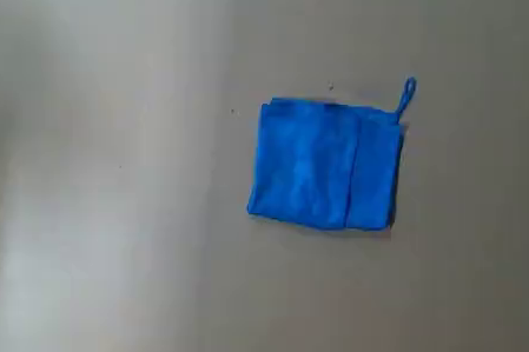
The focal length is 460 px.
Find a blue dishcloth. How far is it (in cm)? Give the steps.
Location: (325, 170)
Endpoints: (258, 138), (398, 158)
Size in pixels = sqrt((398 - 258)^2 + (158 - 138)^2) = 141 px
Real size ≈ 17.3 cm
Depth = focal length * real size / size in pixels = 460 * 17.3 / 141 = 56.4 cm
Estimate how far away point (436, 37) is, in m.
0.539
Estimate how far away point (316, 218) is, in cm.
56.3
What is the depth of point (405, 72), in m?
0.546
